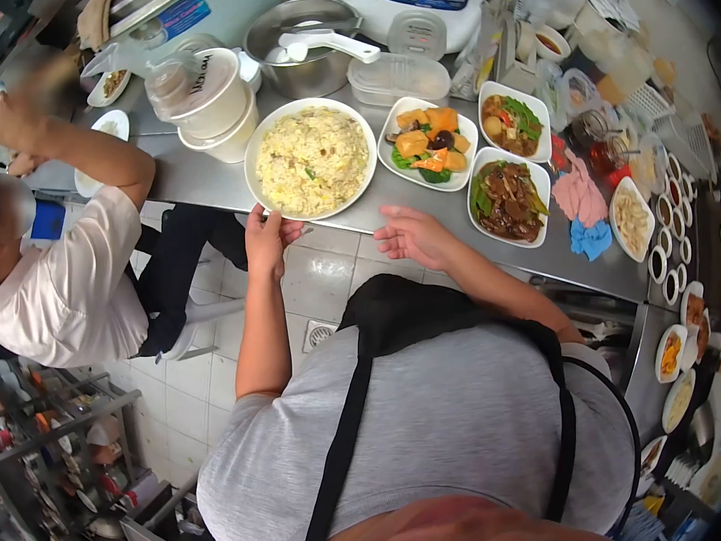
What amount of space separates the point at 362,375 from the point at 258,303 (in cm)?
20.8

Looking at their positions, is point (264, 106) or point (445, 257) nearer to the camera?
point (445, 257)

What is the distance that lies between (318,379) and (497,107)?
519mm

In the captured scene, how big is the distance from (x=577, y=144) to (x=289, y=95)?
22.79 inches

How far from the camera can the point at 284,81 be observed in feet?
1.417

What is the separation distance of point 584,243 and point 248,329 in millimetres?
602

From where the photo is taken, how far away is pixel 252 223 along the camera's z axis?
0.399m

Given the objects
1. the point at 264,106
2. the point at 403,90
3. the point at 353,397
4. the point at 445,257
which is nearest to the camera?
the point at 353,397

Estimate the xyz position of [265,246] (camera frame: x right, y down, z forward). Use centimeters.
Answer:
(-12.6, -3.2, 37.6)

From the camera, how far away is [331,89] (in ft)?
1.485

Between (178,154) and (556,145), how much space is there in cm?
75.6

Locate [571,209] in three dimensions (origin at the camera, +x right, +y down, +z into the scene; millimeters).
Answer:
(404, -113, 443)

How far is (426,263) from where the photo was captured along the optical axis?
0.412 metres

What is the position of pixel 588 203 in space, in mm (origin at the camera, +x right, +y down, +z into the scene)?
(440, -124, 426)

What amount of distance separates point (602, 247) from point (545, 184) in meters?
0.194

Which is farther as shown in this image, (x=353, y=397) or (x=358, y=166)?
(x=358, y=166)

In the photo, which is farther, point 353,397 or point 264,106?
point 264,106

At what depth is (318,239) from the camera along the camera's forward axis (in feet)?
4.202

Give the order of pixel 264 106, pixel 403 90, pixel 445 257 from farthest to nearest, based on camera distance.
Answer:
pixel 264 106, pixel 403 90, pixel 445 257

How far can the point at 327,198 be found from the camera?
1.378 ft

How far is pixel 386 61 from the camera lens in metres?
0.405

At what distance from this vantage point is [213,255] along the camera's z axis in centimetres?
131.8

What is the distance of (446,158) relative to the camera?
1.310 ft
